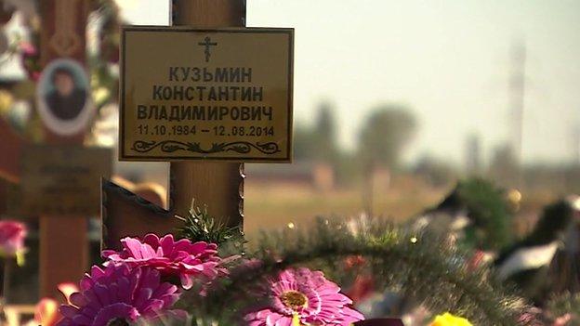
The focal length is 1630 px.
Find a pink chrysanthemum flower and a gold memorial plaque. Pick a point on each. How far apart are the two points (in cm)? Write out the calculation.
Pink chrysanthemum flower: pixel (170, 257), depth ≈ 171.9 cm
Gold memorial plaque: pixel (206, 95), depth ≈ 200.1 cm
Gap across the image ≈ 18.5 cm
Depth gap = 200.1 - 171.9 = 28.2 cm
Total distance = √(gap across the image² + depth gap²) = √(18.5² + 28.2²) = 33.7 cm
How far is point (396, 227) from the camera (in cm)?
165.0
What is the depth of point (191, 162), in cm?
199.4
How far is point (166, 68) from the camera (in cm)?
199.5
